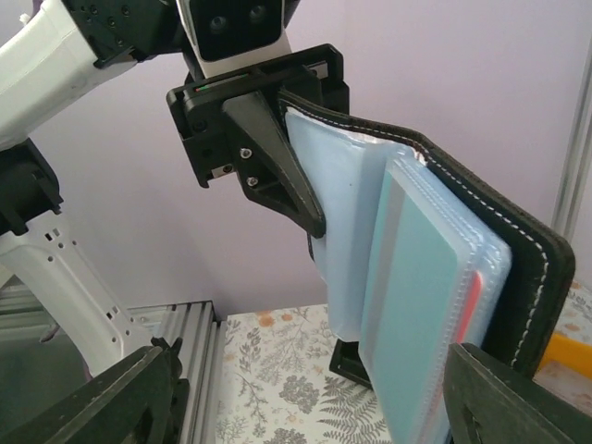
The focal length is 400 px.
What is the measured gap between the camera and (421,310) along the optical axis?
4.75 inches

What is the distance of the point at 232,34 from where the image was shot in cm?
18.0

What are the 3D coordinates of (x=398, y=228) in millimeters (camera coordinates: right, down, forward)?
(34, 2, 130)

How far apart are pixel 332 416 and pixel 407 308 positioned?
1.588 feet

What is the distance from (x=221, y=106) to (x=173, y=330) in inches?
24.65

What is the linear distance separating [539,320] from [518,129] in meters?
0.743

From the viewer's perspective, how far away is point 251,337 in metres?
0.713

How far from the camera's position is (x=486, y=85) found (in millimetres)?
674

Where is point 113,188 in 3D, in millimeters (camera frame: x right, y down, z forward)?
(-318, -59, 695)

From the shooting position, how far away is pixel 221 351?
683 millimetres

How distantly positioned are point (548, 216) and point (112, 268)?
0.874 m

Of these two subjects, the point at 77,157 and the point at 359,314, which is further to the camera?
the point at 77,157

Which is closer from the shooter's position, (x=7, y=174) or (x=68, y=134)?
(x=7, y=174)

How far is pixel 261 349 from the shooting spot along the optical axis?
0.681 m

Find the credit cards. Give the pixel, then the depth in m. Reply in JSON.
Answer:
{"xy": [415, 305], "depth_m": 0.124}

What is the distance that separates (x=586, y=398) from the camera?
49.0 cm

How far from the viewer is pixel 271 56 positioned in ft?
0.717

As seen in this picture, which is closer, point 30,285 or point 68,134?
point 30,285
